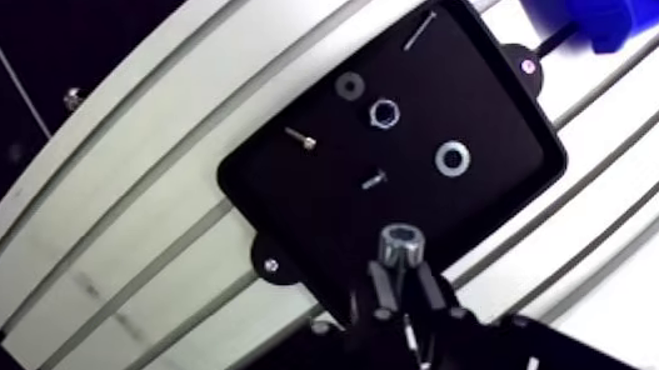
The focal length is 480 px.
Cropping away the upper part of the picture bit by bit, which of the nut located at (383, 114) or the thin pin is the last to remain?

the nut

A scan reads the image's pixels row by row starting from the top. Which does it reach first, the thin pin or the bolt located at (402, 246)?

the thin pin

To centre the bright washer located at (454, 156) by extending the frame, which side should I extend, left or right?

right

